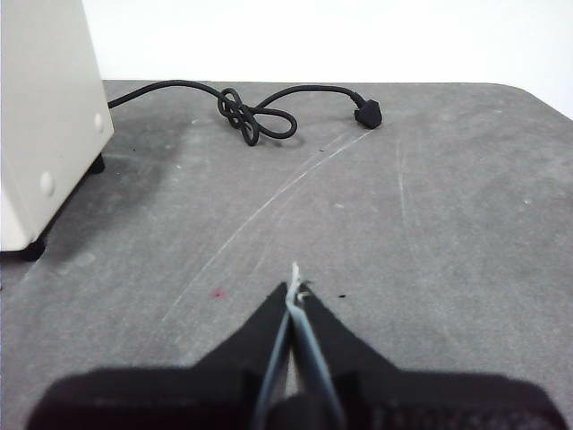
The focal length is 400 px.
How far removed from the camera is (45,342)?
0.25m

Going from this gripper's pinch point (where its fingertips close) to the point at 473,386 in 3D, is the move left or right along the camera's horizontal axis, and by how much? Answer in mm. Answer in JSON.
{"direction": "right", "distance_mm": 25}

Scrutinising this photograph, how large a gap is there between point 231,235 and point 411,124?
33.2cm

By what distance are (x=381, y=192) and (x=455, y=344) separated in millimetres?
183

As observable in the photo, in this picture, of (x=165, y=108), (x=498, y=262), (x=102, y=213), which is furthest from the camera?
(x=165, y=108)

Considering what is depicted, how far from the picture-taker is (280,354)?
99 millimetres

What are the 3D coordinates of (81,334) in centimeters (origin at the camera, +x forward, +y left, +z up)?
(25.3, 13.3, -7.6)

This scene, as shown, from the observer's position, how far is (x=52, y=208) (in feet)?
1.02

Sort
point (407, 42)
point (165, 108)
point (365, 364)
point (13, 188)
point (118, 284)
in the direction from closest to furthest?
point (365, 364) < point (13, 188) < point (118, 284) < point (165, 108) < point (407, 42)

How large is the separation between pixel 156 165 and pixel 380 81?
0.44 meters

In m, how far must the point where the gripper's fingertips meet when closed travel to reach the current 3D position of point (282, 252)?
0.19

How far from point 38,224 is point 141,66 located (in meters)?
0.49

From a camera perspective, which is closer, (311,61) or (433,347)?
(433,347)

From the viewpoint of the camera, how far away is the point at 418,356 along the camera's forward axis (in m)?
0.24

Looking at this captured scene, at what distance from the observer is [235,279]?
0.978ft

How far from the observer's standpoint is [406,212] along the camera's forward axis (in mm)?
373

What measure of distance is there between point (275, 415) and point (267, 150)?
1.330ft

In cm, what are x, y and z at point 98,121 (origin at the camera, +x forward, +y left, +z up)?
(39.8, 19.2, 9.1)

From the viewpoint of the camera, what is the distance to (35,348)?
244 mm

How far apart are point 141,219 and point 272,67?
0.44 meters

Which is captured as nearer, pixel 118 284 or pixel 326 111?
pixel 118 284

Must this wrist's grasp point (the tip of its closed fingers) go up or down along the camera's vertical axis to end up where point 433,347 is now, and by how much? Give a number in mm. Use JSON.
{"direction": "down", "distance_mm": 57}

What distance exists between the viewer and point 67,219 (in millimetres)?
356

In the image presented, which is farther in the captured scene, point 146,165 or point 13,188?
point 146,165

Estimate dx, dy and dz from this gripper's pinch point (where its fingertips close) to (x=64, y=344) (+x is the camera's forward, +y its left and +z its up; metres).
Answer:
(0.113, 0.140, -0.054)

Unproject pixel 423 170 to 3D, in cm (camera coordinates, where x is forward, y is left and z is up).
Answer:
(44.3, -14.2, 4.7)

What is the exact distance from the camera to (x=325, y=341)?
0.09 metres
